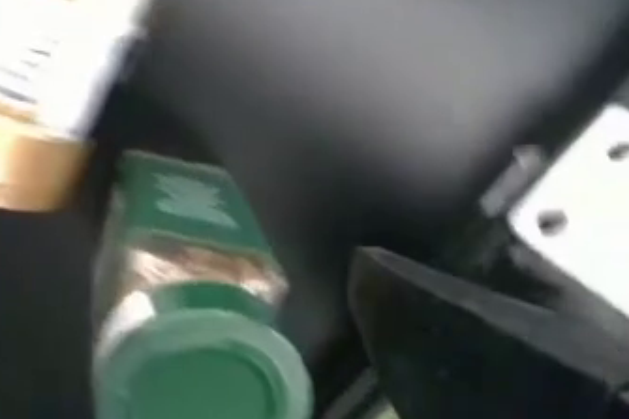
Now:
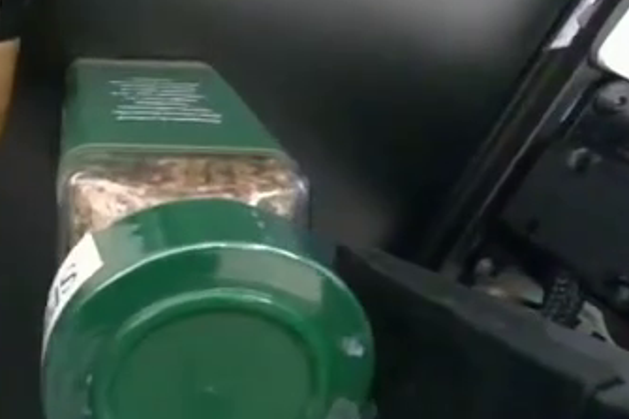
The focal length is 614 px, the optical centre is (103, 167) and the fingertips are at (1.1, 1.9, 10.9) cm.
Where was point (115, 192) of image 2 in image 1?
[153, 263]
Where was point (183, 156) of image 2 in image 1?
[205, 248]
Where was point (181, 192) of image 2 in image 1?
[196, 271]
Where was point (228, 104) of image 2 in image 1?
[240, 212]
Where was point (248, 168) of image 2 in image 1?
[250, 263]
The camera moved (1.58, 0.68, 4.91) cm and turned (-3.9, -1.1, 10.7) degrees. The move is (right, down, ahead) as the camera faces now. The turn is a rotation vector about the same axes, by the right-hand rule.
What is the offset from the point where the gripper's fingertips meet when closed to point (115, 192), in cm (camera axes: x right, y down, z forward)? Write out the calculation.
In image 1: (153, 263)
Lens distortion: small
Without the rotation = (153, 263) rotated by (3.9, 1.1, -10.7) degrees = (177, 209)
Shift in x = 177 - 115 = 62 px
Pixels from centre = 177 - 103 = 74 px
Depth = (focal length * move right - pixels from centre * move ahead) / shift = (614 * 1.58 - 74 * 4.91) / 62 = (970.12 - 363.34) / 62 = 606.78 / 62 = 9.8 cm
Right of the camera = (x - centre x) * depth / focal length = (115 - 103) * 9.8 / 614 = 0.2 cm
Down from the camera = (y - centre y) * depth / focal length = (192 - 167) * 9.8 / 614 = 0.4 cm
Offset = (right, down, depth) - fingertips = (0.2, 0.4, 9.8) - (1.1, 1.9, 10.9) = (-0.9, -1.5, -1.1) cm
Between the fingers? maybe
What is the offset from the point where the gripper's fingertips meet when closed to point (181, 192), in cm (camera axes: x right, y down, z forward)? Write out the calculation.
In image 1: (196, 271)
Lens distortion: small
Without the rotation = (196, 271) rotated by (3.9, 1.1, -10.7) degrees = (221, 209)
Shift in x = 221 - 181 = 40 px
Pixels from centre = 221 - 103 = 118 px
Depth = (focal length * move right - pixels from centre * move ahead) / shift = (614 * 1.58 - 118 * 4.91) / 40 = (970.12 - 579.38) / 40 = 390.74 / 40 = 9.8 cm
Right of the camera = (x - centre x) * depth / focal length = (181 - 103) * 9.8 / 614 = 1.2 cm
Down from the camera = (y - centre y) * depth / focal length = (192 - 167) * 9.8 / 614 = 0.4 cm
Offset = (right, down, depth) - fingertips = (1.2, 0.4, 9.8) - (1.1, 1.9, 10.9) = (0.1, -1.5, -1.1) cm
Between the fingers? maybe
